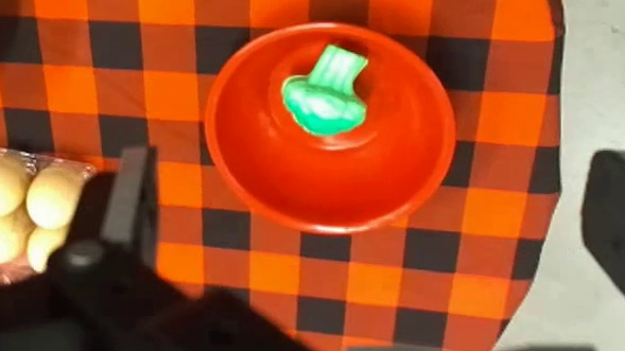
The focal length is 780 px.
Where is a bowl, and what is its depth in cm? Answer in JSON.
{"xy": [315, 187], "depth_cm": 56.9}
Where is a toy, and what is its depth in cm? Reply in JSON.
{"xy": [328, 105], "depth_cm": 51.2}
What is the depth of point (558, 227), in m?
1.463
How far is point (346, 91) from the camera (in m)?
0.521
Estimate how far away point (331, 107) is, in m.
0.512
